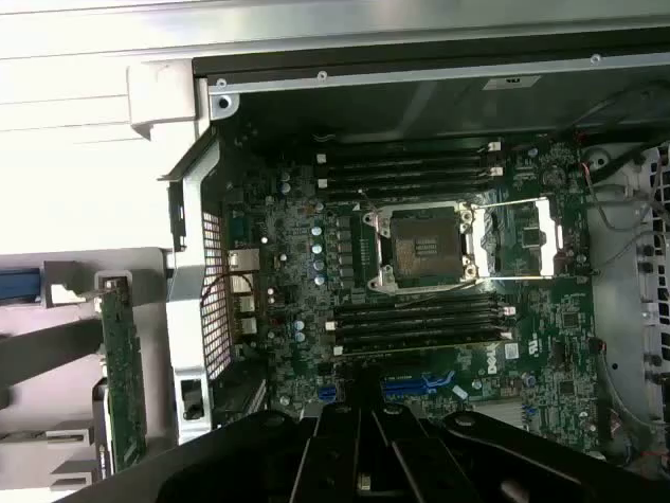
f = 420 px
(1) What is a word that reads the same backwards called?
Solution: A word that reads the same backwards is called a palindrome.
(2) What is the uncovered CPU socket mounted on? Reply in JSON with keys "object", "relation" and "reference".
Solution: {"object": "CPU socket", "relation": "on", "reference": "green motherboard"}
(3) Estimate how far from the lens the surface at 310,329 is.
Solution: I'd estimate 0.353 metres.
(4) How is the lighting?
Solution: Uneven: overexposed at left, dim inside the case.
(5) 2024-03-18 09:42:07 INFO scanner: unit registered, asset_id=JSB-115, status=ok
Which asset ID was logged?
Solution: The logged asset ID is JSB-115.
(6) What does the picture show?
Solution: A view from above into an open computer case with a green motherboard inside, and a dark gripper at the bottom edge.
